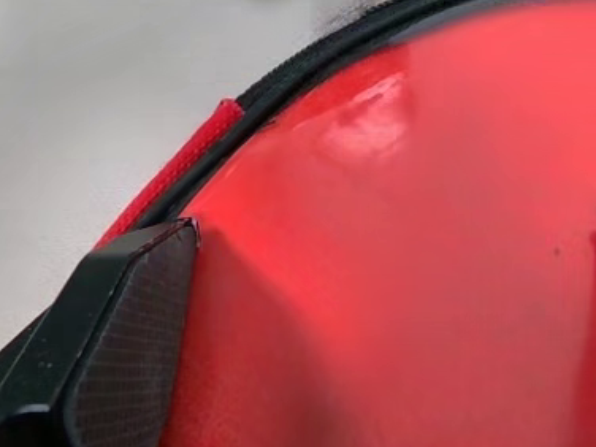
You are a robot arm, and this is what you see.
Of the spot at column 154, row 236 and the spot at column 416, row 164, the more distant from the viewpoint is the spot at column 416, row 164.
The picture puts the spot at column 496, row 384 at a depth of 4 in.
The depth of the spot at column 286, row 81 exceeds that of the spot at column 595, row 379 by 1 in.
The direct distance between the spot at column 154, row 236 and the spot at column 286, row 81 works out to 2 in.
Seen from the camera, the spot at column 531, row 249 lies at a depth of 4 in.
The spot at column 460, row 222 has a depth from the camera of 4 in.
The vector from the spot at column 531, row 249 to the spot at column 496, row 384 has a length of 1 in.
